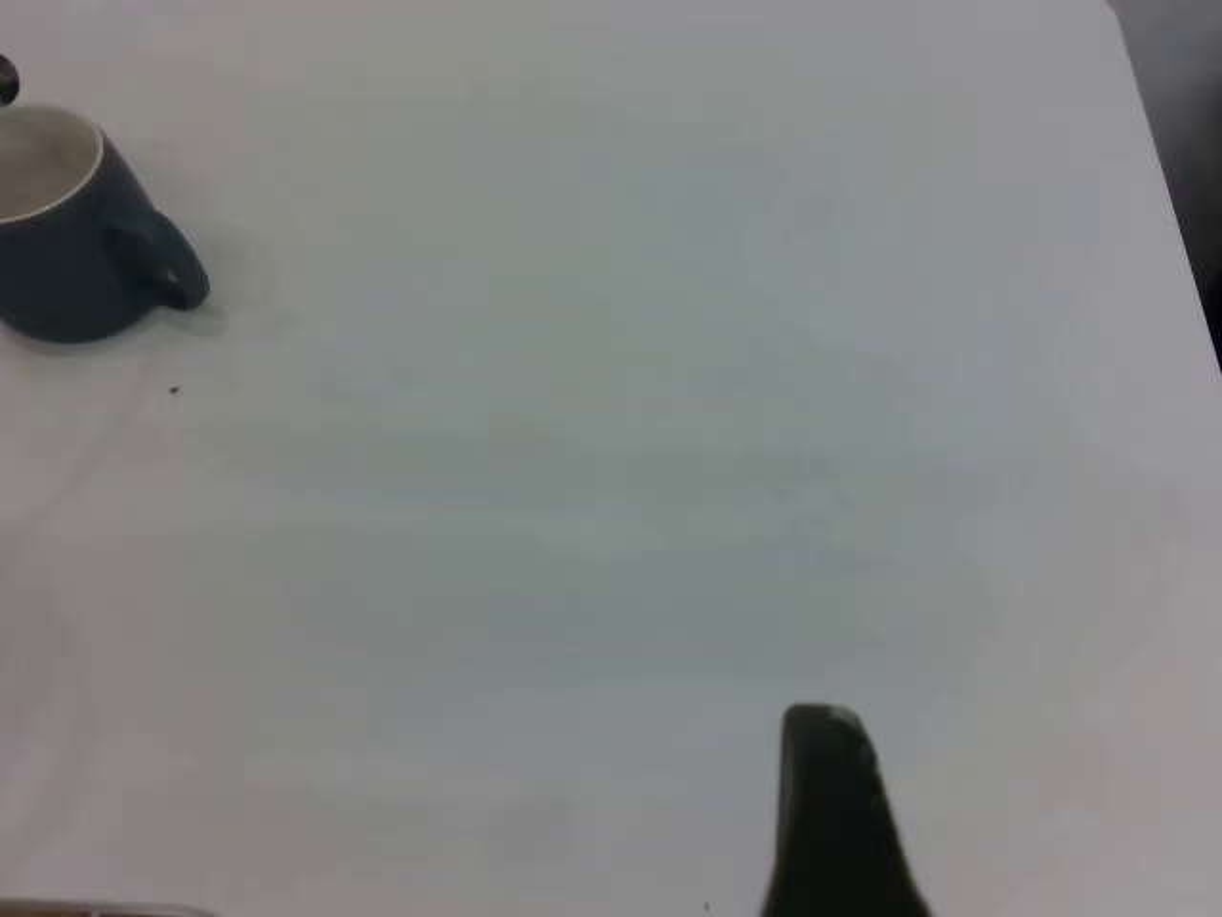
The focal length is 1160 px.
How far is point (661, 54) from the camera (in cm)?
69.7
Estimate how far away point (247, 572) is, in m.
0.521
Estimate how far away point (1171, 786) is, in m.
0.463
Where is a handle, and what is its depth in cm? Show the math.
Pixel: (167, 268)
Edges: (136, 212), (183, 308)
Apparent span = sqrt((183 - 136)^2 + (308 - 212)^2) = 107 px
Physical span: about 5.3 cm
Depth = focal length * physical span / apparent span = 1160 * 5.3 / 107 = 57.5 cm
